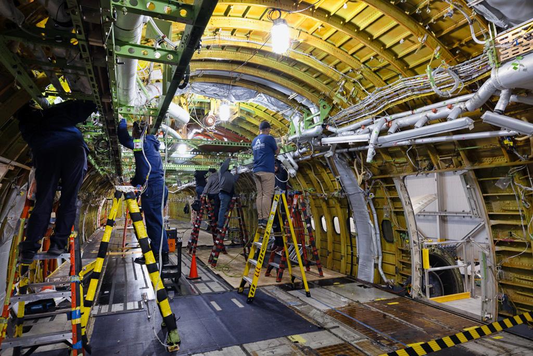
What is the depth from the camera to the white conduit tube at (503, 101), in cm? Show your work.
Edge pixels: (508, 89), (499, 113)
Physical size across the view ≈ 36.6 cm
Size in the image = √((508 − 499)² + (113 − 89)²) = 26 px
Focal length ≈ 320 px
Distance = focal length × physical size ÷ size in the image = 320 × 36.6 ÷ 26 = 450.5 cm
